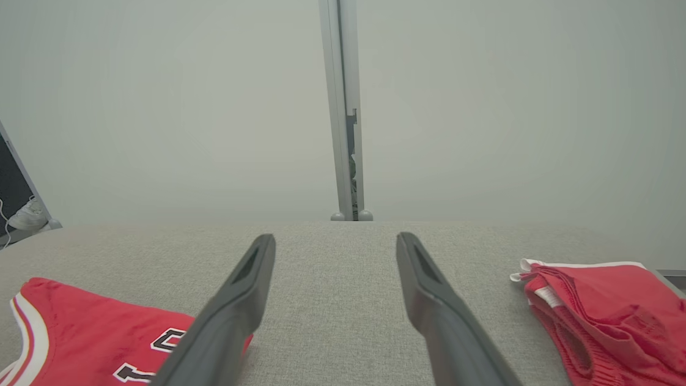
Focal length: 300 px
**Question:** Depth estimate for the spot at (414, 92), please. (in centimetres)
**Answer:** Looks like 68.4 cm.

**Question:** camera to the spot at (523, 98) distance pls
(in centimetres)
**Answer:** Roughly 65.3 cm from the viewpoint.

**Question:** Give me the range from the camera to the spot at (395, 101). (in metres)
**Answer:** Close to 0.696 m.

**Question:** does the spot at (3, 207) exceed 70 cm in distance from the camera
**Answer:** yes

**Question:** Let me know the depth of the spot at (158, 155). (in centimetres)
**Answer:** Maybe 81.1 cm.

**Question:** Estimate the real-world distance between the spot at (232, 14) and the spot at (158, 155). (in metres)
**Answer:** Roughly 0.413 m in a straight line.

